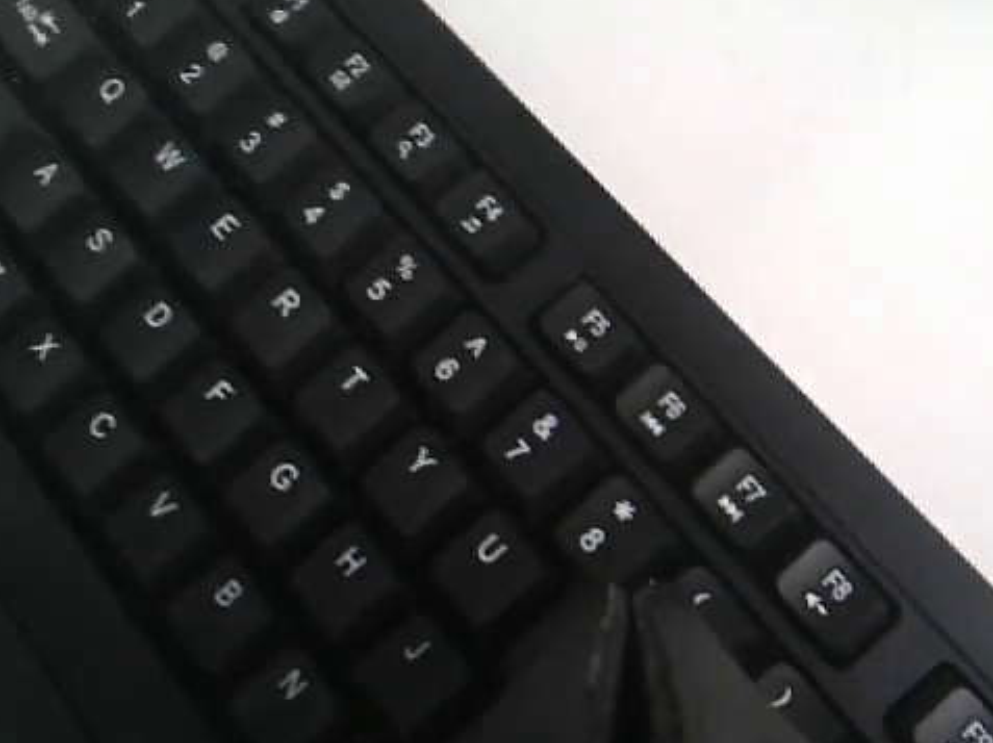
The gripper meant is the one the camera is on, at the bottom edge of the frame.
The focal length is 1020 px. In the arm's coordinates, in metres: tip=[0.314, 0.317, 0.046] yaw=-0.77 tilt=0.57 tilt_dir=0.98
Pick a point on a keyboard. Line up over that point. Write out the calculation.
Keyboard: pixel (332, 381)
Where the gripper would land: (647, 696)
Gap right in the image ≈ -0.054 m
Gap up in the image ≈ 0.050 m
Image right, in the arm's axes = (cos(yaw), sin(yaw)) = (cos(-0.77), sin(-0.77)) = (0.718, -0.696)
Image up, in the arm's axes = (-sin(yaw), cos(yaw)) = (0.696, 0.718)
Move = gap right × image right + gap up × image up = -0.054 × (0.718, -0.696) + 0.050 × (0.696, 0.718) = (-0.004, 0.073) m
New position = tip + move = (0.314, 0.317) + (-0.004, 0.073) = (0.310, 0.390) m
Distance to move = √((-0.004)² + 0.073²) = 0.073 m
Already lined up (within 0.02 m)? 0.073 ≥ 0.02, so no
